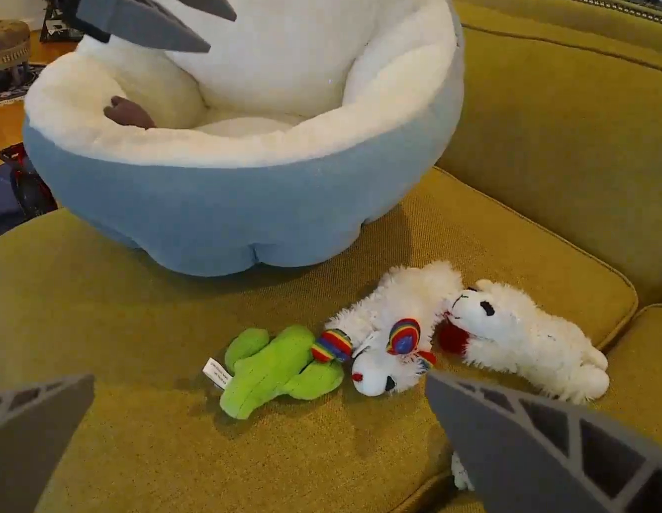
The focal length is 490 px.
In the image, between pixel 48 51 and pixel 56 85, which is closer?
pixel 56 85

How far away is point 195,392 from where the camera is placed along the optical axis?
16.02 inches

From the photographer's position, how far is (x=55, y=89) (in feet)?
1.549

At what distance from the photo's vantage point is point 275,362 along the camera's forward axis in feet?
1.311

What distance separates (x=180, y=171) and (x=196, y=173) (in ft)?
0.043

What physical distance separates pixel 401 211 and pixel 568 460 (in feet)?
1.894

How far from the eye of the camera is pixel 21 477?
0.241ft

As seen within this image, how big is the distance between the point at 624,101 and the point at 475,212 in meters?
0.245

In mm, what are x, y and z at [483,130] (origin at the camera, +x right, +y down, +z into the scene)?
(235, -192, 752)

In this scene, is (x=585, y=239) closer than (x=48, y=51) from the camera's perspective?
Yes

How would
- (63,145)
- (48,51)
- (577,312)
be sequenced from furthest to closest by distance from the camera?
(48,51) → (577,312) → (63,145)

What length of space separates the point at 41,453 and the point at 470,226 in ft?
2.005

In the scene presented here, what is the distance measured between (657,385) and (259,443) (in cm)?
37.7

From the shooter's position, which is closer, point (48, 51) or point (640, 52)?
point (640, 52)

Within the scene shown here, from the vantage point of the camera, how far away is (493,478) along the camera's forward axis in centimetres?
8.9

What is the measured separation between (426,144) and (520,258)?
235 mm

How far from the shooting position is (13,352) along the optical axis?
0.445 metres

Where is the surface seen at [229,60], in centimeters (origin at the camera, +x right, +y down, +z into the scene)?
(-12.2, -24.4, 57.9)

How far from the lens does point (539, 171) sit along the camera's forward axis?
697 millimetres

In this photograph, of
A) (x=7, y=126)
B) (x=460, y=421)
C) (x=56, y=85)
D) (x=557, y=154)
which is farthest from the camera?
(x=7, y=126)

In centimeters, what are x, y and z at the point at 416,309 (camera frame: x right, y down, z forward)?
(7.3, 4.4, 41.4)

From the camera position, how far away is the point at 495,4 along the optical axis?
0.941m

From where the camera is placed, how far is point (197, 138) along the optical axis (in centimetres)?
38.5
